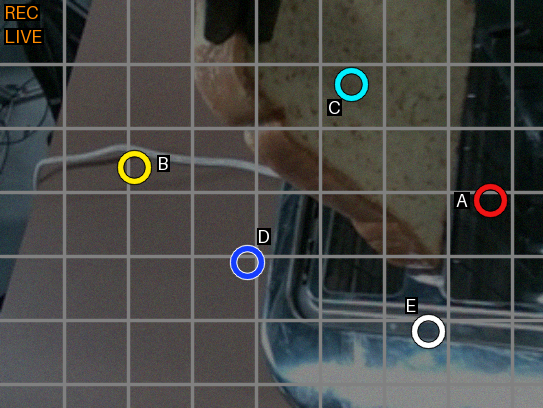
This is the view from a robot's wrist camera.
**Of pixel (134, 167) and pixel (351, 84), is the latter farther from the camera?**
No

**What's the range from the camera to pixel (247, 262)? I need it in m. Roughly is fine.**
Approximately 0.52 metres

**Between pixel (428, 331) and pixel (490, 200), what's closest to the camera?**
Pixel (428, 331)

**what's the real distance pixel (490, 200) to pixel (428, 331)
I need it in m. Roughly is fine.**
Approximately 0.08 metres

